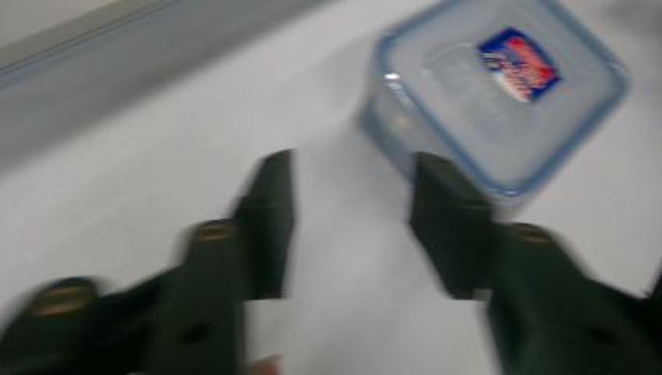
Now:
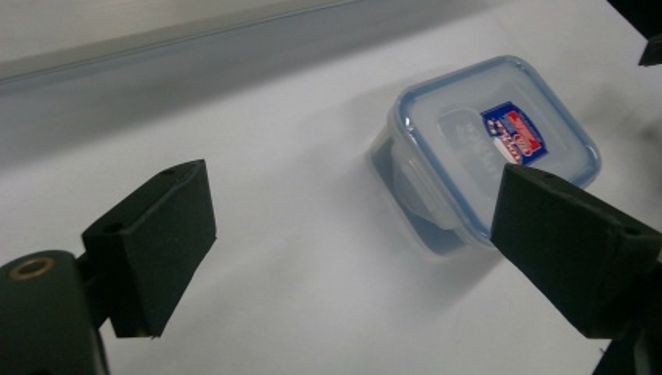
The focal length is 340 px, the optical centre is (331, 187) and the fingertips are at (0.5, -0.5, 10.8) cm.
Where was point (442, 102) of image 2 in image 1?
[428, 40]
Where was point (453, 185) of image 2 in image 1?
[453, 138]
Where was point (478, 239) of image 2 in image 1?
[489, 196]
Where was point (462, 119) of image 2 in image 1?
[455, 57]
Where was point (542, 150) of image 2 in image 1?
[556, 78]
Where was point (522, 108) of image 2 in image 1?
[526, 32]
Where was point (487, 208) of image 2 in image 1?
[496, 158]
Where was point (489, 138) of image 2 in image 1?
[488, 74]
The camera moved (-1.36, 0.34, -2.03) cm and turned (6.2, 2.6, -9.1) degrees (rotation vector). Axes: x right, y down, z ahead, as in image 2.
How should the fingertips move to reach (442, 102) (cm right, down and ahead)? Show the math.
In image 1: (428, 40)
Lens distortion: small
Without the rotation = (428, 40) rotated by (-6.2, -2.6, 9.1) degrees = (426, 98)
Shift in x = 426 − 442 = -16 px
Pixels from centre = 426 − 331 = 95 px
Depth = (focal length × move right − pixels from centre × move ahead) / shift = (340 × (-1.36) − 95 × (-2.03)) / (-16) = (-462.4 − (-192.85)) / (-16) = -269.55 / (-16) = 16.8 cm
Right of the camera = (x − centre x) × depth / focal length = (442 − 331) × 16.8 / 340 = 5.5 cm
Down from the camera = (y − centre y) × depth / focal length = (102 − 187) × 16.8 / 340 = -4.2 cm
Offset = (right, down, depth) − fingertips = (5.5, -4.2, 16.8) − (0.5, -0.5, 10.8) = (5.0, -3.7, 6.0) cm
Between the fingers? no
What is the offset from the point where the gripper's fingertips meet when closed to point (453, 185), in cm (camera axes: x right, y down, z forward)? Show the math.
In image 1: (453, 138)
Lens distortion: small
Without the rotation = (453, 138) rotated by (-6.2, -2.6, 9.1) degrees = (438, 194)
Shift in x = 438 − 453 = -15 px
Pixels from centre = 438 − 331 = 107 px
Depth = (focal length × move right − pixels from centre × move ahead) / shift = (340 × (-1.36) − 107 × (-2.03)) / (-15) = (-462.4 − (-217.21)) / (-15) = -245.19 / (-15) = 16.3 cm
Right of the camera = (x − centre x) × depth / focal length = (453 − 331) × 16.3 / 340 = 5.8 cm
Down from the camera = (y − centre y) × depth / focal length = (185 − 187) × 16.3 / 340 = -0.1 cm
Offset = (right, down, depth) − fingertips = (5.8, -0.1, 16.3) − (0.5, -0.5, 10.8) = (5.3, 0.4, 5.5) cm
Between the fingers? no
